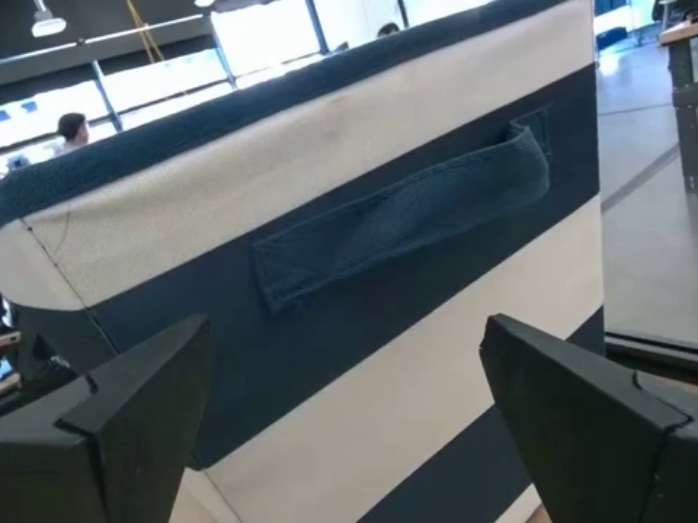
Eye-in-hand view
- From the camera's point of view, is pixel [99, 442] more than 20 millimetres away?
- Yep.
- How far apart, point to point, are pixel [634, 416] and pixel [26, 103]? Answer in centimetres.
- 507.6 centimetres.
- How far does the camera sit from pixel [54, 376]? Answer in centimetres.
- 62.7 centimetres.
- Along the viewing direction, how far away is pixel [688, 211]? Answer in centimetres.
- 240.9 centimetres.
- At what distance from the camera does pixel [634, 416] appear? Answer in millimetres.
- 67 millimetres.
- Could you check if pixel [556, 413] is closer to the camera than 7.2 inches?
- Yep.
